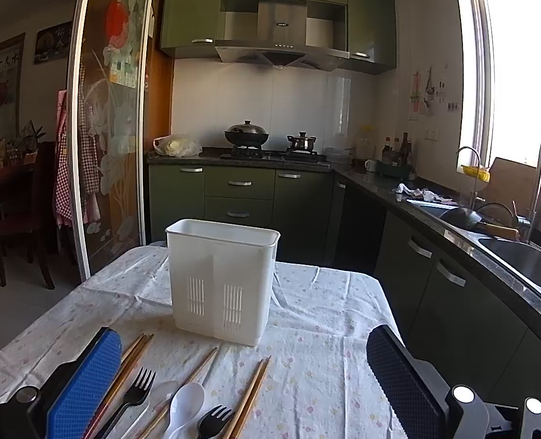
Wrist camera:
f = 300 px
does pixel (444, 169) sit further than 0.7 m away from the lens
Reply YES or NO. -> YES
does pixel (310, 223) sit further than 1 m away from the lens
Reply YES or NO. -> YES
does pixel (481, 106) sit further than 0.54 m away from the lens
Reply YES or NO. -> YES
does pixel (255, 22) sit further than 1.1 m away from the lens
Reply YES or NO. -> YES
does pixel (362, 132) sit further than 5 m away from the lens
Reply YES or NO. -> NO
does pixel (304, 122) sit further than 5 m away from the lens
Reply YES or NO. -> NO
